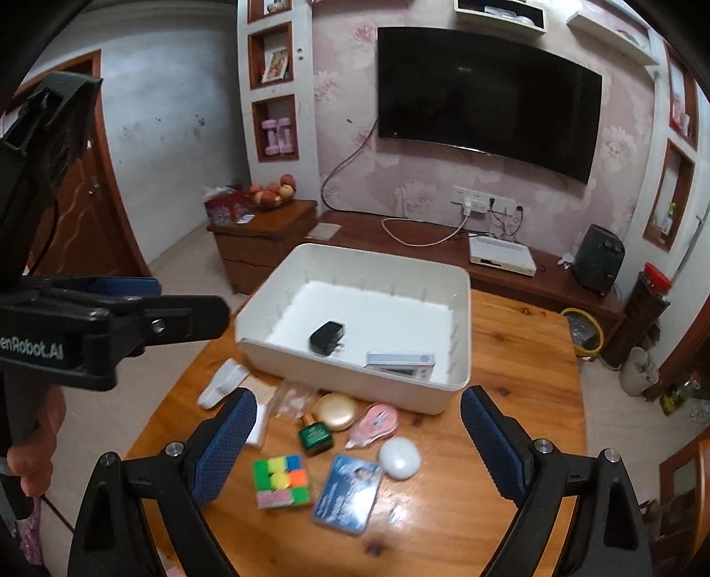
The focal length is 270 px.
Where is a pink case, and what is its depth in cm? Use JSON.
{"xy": [375, 422], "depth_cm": 31.8}
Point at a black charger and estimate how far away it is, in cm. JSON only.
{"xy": [327, 338], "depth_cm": 40.6}
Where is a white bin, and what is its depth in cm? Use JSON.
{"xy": [355, 382], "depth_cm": 31.8}
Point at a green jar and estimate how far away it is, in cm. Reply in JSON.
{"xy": [316, 437], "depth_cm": 28.4}
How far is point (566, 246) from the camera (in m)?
1.144
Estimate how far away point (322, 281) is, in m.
0.533
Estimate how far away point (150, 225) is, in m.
1.654
